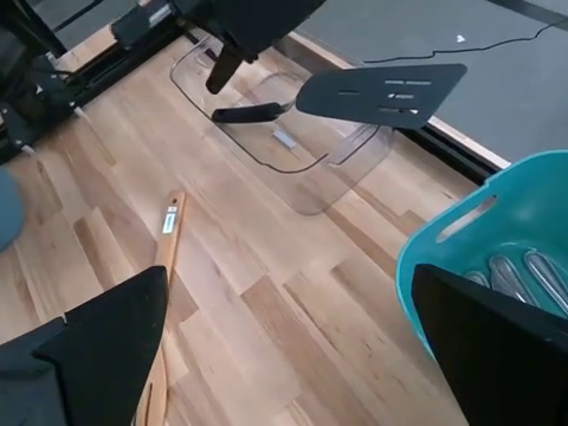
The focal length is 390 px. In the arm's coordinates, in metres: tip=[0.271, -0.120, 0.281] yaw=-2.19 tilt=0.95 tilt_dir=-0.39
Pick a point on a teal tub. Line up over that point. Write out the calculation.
Teal tub: at (554, 202)
Where the gripper would land: (371, 396)
Gap right in the picture ≈ 0.175 m
Gap up in the picture ≈ 0.135 m
Picture right, in the arm's axes = (cos(yaw), sin(yaw)) = (cos(-2.19), sin(-2.19)) = (-0.580, -0.814)
Picture up, in the arm's axes = (-sin(yaw), cos(yaw)) = (0.814, -0.580)
Move = gap right × picture right + gap up × picture up = 0.175 × (-0.580, -0.814) + 0.135 × (0.814, -0.580) = (0.008, -0.221) m
Target = tip + move = (0.271, -0.120) + (0.008, -0.221) = (0.279, -0.341) m
Distance to move = √(0.008² + (-0.221)²) = 0.221 m
Lined up to begin with (within 0.02 m)? 0.221 ≥ 0.02, so no
